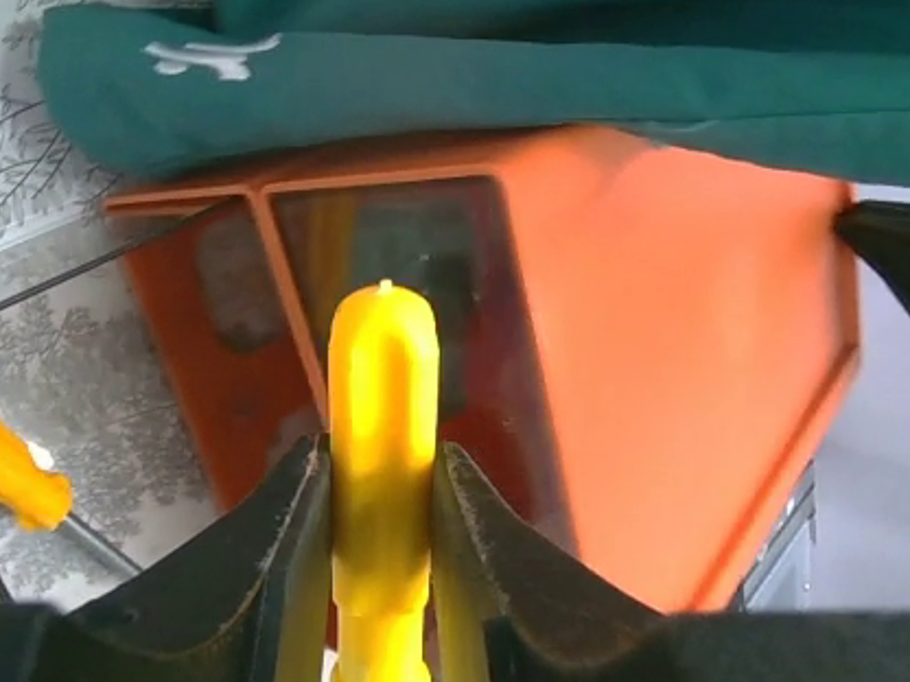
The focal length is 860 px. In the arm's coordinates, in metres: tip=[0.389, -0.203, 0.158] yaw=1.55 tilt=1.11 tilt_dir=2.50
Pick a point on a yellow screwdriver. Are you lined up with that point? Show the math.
Yellow screwdriver: pixel (383, 348)
Going straight down, the gripper lands at: (3, 399)
Gap right in the picture ≈ -0.018 m (measured parallel to the ground, though from here the point appears right of the landing spot)
Gap up in the picture ≈ 0.021 m
Picture right, in the arm's axes = (cos(yaw), sin(yaw)) = (cos(1.55), sin(1.55)) = (0.021, 1.000)
Picture up, in the arm's axes = (-sin(yaw), cos(yaw)) = (-1.000, 0.021)
Move = gap right * picture right + gap up * picture up = -0.018 * (0.021, 1.000) + 0.021 * (-1.000, 0.021) = (-0.021, -0.018) m
New position = tip + move = (0.389, -0.203) + (-0.021, -0.018) = (0.368, -0.221) m
Distance to move = sqrt((-0.021)^2 + (-0.018)^2) = 0.028 m
Lined up (within 0.02 m)? 0.028 >= 0.02, so no
